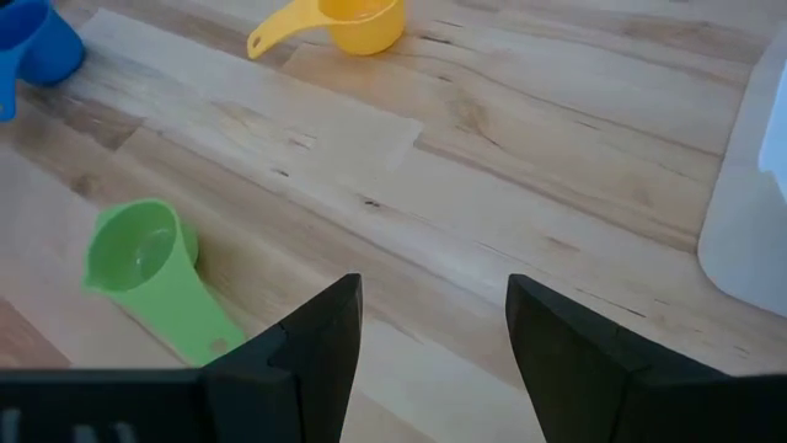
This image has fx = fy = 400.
### Sweeping your gaze from the left side of the picture, which of the yellow cup at (364,22) or the green cup at (140,257) would you notice earlier?
A. the yellow cup B. the green cup
B

### Splitting the picture with one vertical line so the yellow cup at (364,22) and the green cup at (140,257) land on different sides, which side gets the yellow cup at (364,22): right or left?
A. left B. right
B

